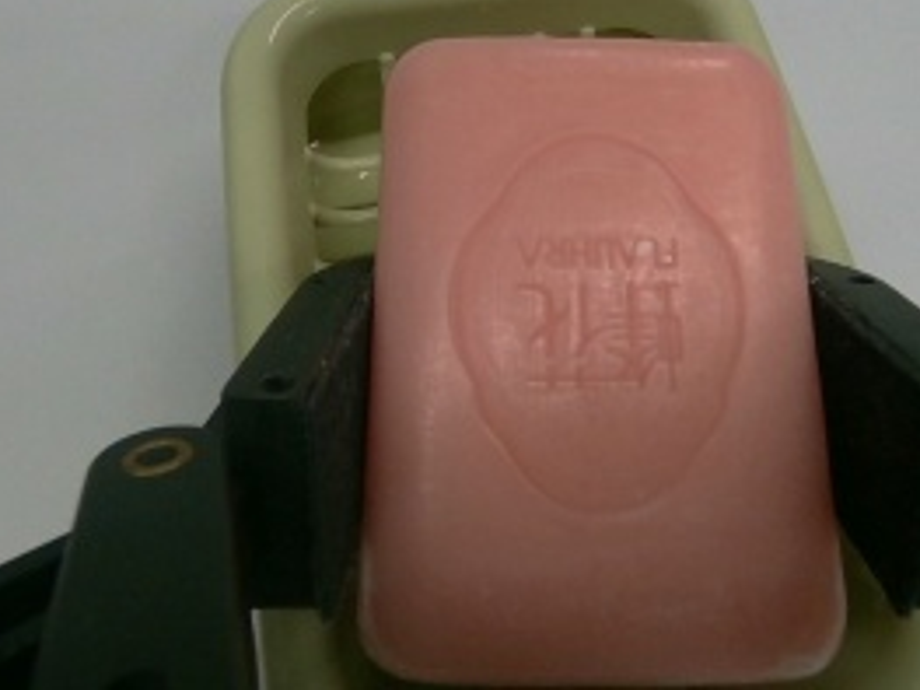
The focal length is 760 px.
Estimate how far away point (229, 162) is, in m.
0.11
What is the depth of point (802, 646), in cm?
7.2
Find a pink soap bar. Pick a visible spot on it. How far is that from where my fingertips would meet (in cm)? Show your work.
Where the fingertips would meet: at (568, 320), depth ~ 11.4 cm
Pink soap bar: at (603, 530), depth ~ 7.0 cm
Ahead = object depth - fingertip depth = 7.0 - 11.4 = -4.4 cm
Right of the fingertips ~ 0.0 cm
Down from the fingertips ~ 1.7 cm
Total distance = sqrt(ahead**2 + right**2 + down**2) = sqrt((-4.4)**2 + 0.0**2 + 1.7**2) = 4.7 cm
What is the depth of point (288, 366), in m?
0.07
